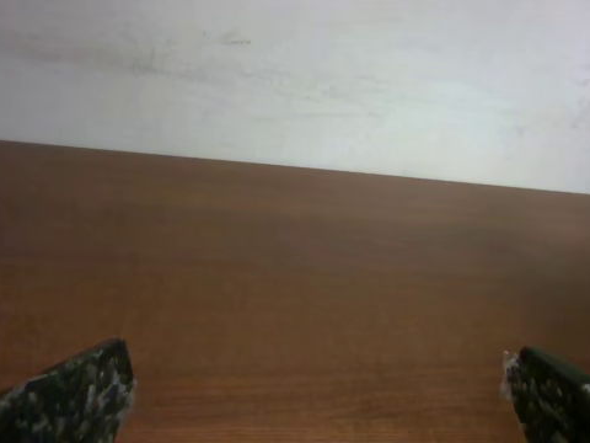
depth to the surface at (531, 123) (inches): 24
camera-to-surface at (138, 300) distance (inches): 13
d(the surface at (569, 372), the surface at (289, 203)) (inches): 18
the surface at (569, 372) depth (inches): 3
